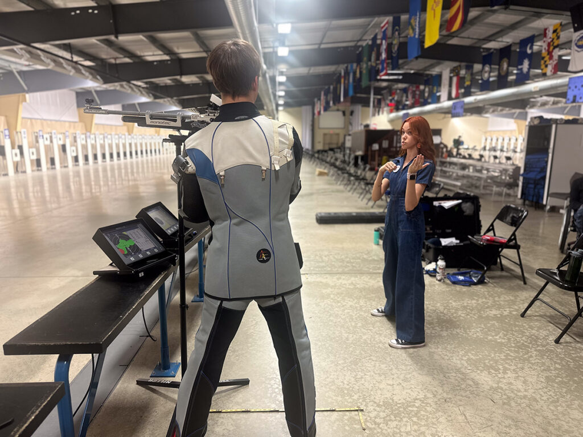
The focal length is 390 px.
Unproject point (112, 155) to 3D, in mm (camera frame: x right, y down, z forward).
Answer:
(-10689, -3756, 23438)

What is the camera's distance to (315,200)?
30.8 feet

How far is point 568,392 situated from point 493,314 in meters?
1.02

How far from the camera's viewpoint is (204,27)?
7.02 m

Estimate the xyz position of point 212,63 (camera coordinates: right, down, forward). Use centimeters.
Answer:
(-26, -50, 127)

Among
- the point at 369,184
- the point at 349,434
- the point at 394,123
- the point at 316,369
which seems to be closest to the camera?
the point at 349,434

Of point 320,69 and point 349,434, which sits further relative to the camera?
point 320,69

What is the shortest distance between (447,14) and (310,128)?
22.8m

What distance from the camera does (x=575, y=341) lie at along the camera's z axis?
2695 millimetres

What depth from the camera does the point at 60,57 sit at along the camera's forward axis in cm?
938

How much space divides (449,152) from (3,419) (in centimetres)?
2227

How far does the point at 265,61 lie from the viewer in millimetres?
11516

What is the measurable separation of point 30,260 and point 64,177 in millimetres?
10669

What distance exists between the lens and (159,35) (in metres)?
9.84

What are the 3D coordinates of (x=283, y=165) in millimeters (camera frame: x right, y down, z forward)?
(-26, -178, 1312)

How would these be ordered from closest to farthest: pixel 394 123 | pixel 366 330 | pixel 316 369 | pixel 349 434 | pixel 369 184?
pixel 349 434 < pixel 316 369 < pixel 366 330 < pixel 369 184 < pixel 394 123

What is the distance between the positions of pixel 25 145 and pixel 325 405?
1631cm

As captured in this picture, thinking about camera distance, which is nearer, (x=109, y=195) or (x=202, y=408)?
(x=202, y=408)

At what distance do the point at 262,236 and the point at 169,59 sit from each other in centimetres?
1219

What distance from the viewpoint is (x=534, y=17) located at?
962 cm

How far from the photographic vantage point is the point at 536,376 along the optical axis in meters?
2.27

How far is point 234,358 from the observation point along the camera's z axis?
2.45 metres

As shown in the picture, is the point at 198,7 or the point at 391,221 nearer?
the point at 391,221
